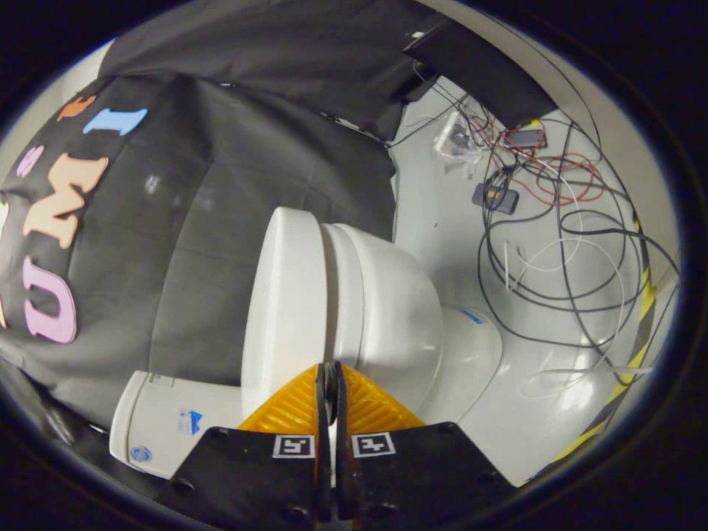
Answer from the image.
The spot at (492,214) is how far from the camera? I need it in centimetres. 45.1 cm
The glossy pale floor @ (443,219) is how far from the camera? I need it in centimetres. 59.9 cm
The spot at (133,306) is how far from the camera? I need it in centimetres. 45.2 cm
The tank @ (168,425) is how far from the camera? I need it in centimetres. 22.1 cm
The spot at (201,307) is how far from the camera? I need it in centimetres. 55.5 cm
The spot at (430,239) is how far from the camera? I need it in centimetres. 62.9 cm
